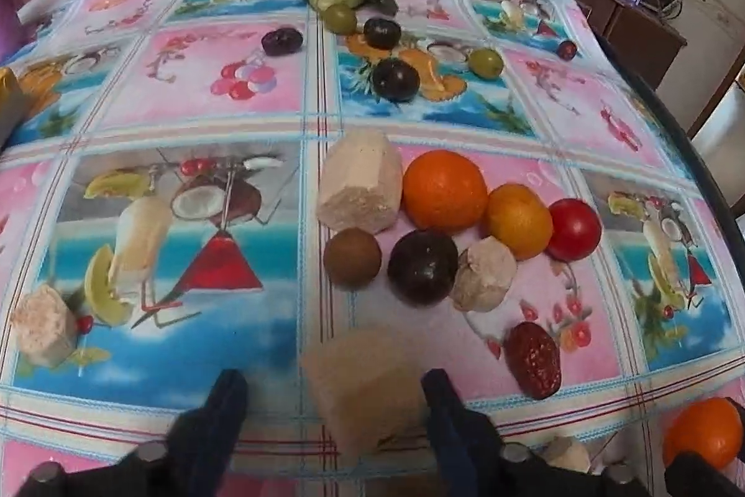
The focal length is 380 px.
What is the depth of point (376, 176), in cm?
13.5
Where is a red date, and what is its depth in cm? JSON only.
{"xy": [534, 360], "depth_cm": 12.2}
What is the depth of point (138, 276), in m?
0.14
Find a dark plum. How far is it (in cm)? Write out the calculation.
Location: (423, 267)
Edge pixels: (411, 305), (433, 230)
Apparent size = √((433 − 411)² + (305 − 230)²) = 78 px
Actual size ≈ 2.9 cm
Distance = focal length × actual size / apparent size = 380 × 2.9 / 78 = 14.1 cm
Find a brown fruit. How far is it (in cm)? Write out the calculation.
Location: (351, 259)
Edge pixels: (340, 231), (364, 287)
Apparent size = √((364 − 340)² + (287 − 231)²) = 61 px
Actual size ≈ 2.2 cm
Distance = focal length × actual size / apparent size = 380 × 2.2 / 61 = 13.7 cm
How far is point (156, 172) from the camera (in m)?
0.17
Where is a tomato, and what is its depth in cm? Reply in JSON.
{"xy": [575, 229], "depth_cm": 14.2}
